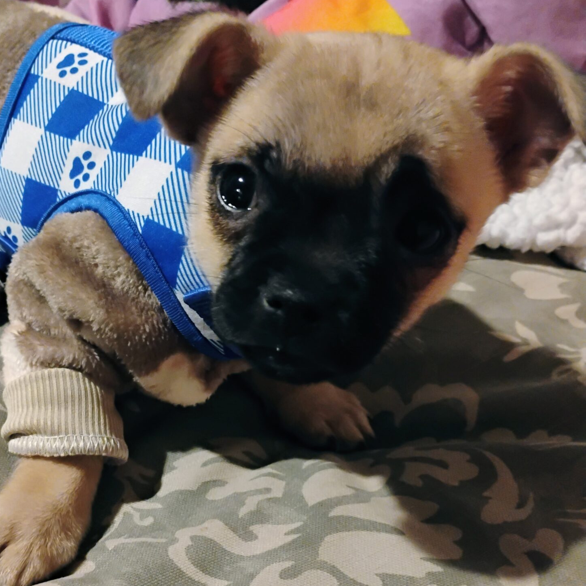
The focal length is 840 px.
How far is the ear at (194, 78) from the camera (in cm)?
36.2
